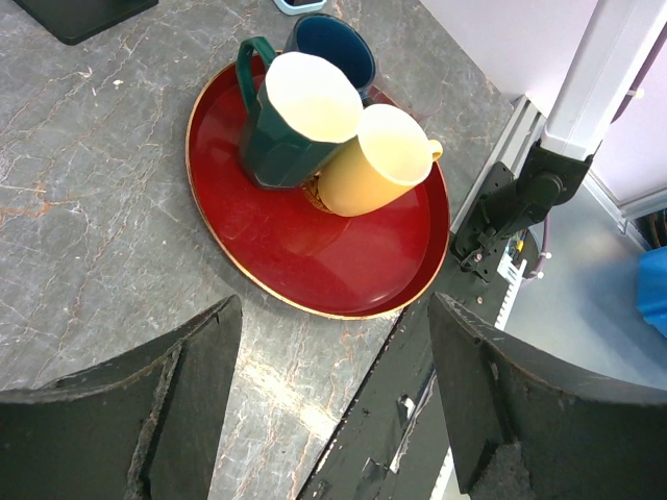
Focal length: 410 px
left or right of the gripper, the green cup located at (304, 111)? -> Confirmed: left.
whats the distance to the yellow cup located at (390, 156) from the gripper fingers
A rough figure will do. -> 23 cm, roughly.
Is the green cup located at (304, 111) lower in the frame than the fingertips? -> No.
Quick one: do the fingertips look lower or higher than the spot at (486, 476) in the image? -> In the image, the fingertips appear higher than the spot at (486, 476).
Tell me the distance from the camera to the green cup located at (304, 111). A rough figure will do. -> Depth: 31 cm.
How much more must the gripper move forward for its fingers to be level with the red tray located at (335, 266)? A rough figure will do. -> It's 17 cm.
